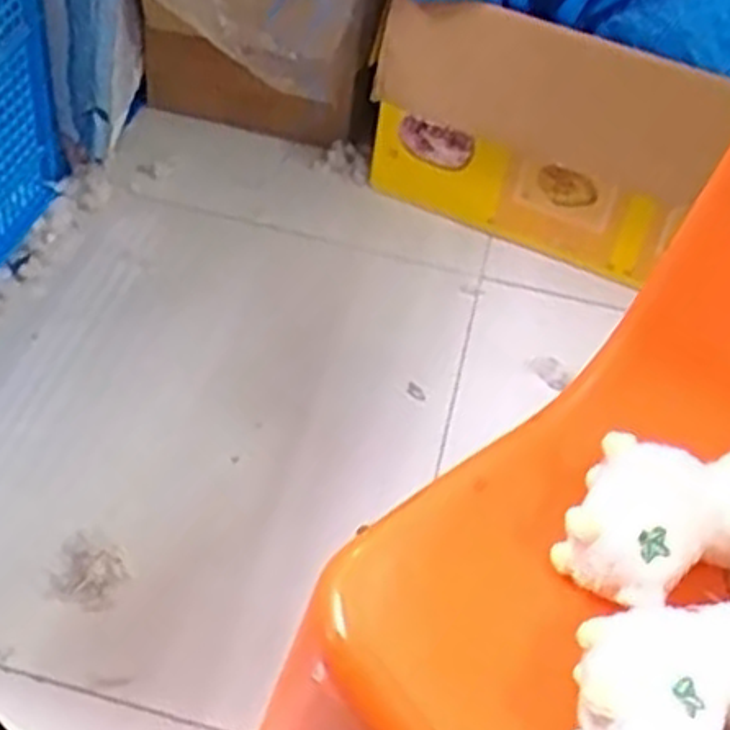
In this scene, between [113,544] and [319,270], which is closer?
[113,544]

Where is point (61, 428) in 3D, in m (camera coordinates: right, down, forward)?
(-0.287, 0.059, 0.986)

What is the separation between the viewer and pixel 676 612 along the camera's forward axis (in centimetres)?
51.0

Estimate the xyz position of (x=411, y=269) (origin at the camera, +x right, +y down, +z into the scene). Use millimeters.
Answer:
(53, -109, 1179)

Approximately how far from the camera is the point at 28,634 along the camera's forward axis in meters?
0.844

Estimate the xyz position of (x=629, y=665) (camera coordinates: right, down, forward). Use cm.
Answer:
(11.8, 13.4, 48.2)

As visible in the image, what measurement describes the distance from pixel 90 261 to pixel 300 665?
0.709 metres

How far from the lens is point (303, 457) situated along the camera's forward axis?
3.302 ft

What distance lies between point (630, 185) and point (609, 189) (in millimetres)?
28

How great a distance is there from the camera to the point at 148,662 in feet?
2.740

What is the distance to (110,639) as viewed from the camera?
2.768 ft

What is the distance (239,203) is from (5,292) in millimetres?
300

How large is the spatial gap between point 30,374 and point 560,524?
62.3cm

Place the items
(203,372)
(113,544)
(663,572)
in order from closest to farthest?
(663,572) → (113,544) → (203,372)

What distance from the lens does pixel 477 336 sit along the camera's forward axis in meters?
1.156

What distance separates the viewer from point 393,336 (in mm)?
1104

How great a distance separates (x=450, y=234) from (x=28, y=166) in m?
0.482

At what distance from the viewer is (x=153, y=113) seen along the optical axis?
1.305 meters

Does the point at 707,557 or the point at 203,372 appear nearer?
the point at 707,557

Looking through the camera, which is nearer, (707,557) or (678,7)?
(707,557)

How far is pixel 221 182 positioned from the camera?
124.5cm

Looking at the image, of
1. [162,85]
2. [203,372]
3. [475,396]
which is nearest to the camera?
[203,372]

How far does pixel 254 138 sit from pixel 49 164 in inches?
10.32
